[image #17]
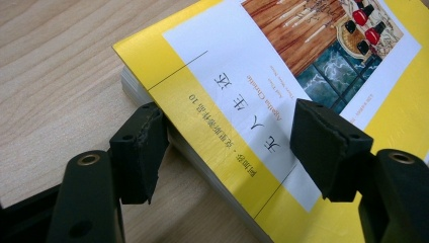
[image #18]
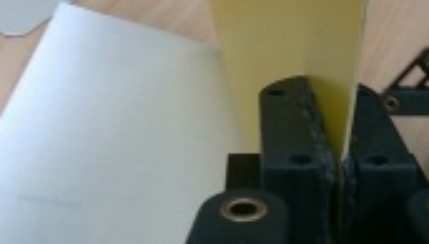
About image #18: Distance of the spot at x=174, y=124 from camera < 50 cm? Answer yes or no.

Yes.

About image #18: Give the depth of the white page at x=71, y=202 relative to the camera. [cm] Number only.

23.7

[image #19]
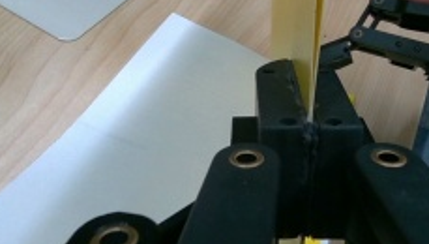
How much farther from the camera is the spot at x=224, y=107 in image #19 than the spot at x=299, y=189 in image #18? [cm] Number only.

19.7

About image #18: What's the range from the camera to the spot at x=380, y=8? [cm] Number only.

38.1

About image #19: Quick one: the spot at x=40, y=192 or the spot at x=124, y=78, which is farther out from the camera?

spot at x=124, y=78

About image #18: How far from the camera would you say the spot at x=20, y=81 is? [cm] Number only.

26.9

